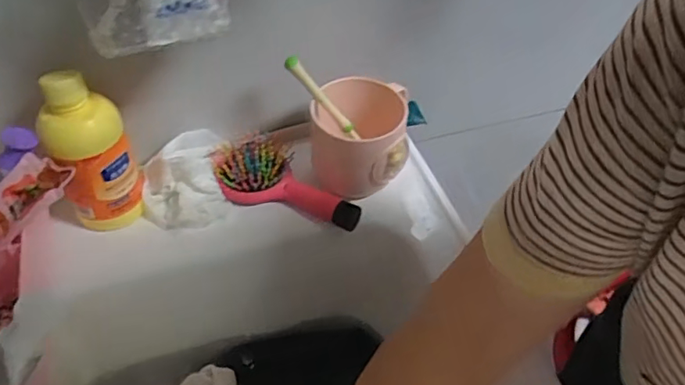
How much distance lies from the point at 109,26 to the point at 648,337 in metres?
0.360

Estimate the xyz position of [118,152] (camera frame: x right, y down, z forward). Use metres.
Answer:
(-0.181, -0.032, 0.442)

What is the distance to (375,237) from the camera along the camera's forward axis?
1.730 ft

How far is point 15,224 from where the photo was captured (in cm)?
41.0

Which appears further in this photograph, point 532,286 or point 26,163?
point 26,163

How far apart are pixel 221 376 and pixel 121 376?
0.300 feet

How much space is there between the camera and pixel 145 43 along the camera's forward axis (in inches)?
14.71

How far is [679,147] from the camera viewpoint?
0.713 feet

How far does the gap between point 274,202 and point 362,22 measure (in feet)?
0.611

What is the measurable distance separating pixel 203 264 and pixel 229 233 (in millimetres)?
36

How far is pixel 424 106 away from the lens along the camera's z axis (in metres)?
0.643

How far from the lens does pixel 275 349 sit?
522 mm

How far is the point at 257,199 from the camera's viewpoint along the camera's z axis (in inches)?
20.27

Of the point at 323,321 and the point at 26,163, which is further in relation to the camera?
the point at 323,321

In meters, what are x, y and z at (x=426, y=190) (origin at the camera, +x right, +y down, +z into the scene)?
(0.081, -0.002, 0.530)

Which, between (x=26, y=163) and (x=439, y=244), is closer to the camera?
(x=26, y=163)

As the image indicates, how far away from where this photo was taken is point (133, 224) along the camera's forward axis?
1.622ft

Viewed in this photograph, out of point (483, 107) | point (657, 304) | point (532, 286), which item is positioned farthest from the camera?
point (483, 107)

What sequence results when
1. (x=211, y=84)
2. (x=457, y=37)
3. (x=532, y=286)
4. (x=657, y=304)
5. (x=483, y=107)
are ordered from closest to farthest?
(x=657, y=304) < (x=532, y=286) < (x=211, y=84) < (x=457, y=37) < (x=483, y=107)

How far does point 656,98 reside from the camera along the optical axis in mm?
225

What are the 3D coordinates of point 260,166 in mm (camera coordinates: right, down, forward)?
(-77, -24, 510)

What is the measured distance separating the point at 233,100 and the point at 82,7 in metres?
0.196

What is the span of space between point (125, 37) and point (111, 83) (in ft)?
0.368
